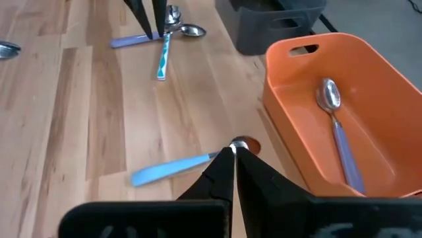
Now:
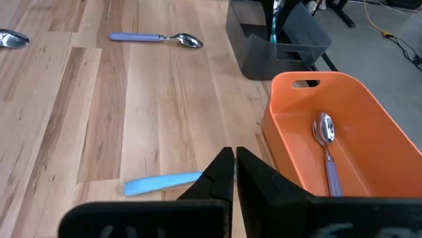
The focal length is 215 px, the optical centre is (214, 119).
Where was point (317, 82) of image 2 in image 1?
[316, 46]
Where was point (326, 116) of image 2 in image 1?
[329, 81]
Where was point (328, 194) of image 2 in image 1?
[339, 163]
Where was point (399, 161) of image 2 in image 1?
[411, 117]
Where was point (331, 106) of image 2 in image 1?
[333, 70]
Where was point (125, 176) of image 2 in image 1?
[132, 167]
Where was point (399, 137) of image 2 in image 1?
[409, 92]
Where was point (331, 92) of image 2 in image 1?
[332, 55]
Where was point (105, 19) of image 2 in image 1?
[92, 16]
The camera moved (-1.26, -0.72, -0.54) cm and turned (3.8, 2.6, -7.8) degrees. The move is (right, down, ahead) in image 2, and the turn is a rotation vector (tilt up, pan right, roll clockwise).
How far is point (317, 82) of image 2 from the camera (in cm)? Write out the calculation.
In image 1: (316, 46)
Lens distortion: small
With the camera's turn undone = (316, 46) rotated by (-3.8, -2.6, 7.8) degrees = (310, 76)
Disparity in x = 310 - 317 = -7 px, too small to triangulate
Depth by eye: about 31.4 cm
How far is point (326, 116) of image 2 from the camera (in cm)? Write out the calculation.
In image 1: (329, 81)
Lens distortion: small
With the camera's turn undone = (329, 81) rotated by (-3.8, -2.6, 7.8) degrees = (319, 111)
Disparity in x = 319 - 326 = -7 px, too small to triangulate
Depth by eye: about 32.1 cm
